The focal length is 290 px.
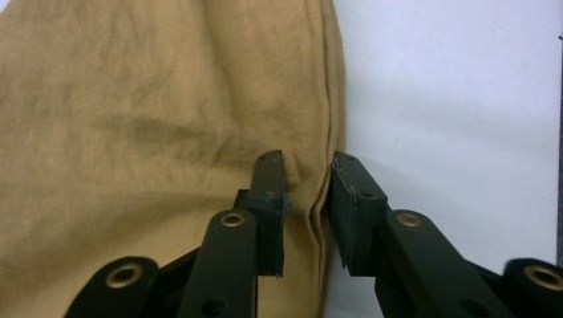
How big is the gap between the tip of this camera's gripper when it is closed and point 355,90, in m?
0.049

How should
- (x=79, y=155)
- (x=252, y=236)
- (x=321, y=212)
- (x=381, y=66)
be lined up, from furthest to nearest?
(x=381, y=66) → (x=79, y=155) → (x=321, y=212) → (x=252, y=236)

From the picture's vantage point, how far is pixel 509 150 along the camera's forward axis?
0.391 feet

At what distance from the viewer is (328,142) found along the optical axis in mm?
99

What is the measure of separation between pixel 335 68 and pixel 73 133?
4.29 inches

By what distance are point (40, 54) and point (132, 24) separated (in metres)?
0.044

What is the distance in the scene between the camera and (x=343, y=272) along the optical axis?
9.2cm

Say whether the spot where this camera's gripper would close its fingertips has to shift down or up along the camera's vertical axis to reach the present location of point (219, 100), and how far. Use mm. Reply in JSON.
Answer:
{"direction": "up", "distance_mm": 30}

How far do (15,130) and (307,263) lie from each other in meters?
0.132

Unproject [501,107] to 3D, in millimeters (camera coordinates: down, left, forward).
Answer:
(-22, -96, 125)

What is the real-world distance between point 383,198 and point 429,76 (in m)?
0.088

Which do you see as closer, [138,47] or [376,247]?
[376,247]

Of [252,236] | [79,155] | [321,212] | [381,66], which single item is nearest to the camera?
[252,236]

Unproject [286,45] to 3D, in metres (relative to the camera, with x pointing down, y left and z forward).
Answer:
(-0.046, -0.002, 0.116)

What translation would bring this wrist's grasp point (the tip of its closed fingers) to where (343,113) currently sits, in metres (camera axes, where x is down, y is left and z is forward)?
(-0.025, -0.016, 0.005)

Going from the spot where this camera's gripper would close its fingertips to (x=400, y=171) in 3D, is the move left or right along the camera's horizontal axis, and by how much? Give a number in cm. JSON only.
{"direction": "right", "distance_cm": 4.0}

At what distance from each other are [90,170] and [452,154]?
5.72 inches

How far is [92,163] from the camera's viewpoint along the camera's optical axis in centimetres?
11.2

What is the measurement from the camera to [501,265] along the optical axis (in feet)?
0.348

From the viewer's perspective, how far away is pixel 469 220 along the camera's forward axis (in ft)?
0.366

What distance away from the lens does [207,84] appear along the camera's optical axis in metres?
0.118

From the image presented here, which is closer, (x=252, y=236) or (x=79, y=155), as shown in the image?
(x=252, y=236)

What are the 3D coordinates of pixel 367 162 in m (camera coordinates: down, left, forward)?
(0.002, -0.036, 0.121)

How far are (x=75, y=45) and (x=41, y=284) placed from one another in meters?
0.104

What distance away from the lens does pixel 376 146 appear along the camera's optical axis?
0.123 meters

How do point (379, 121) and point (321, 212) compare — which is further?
point (379, 121)

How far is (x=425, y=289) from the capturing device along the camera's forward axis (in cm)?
4.9
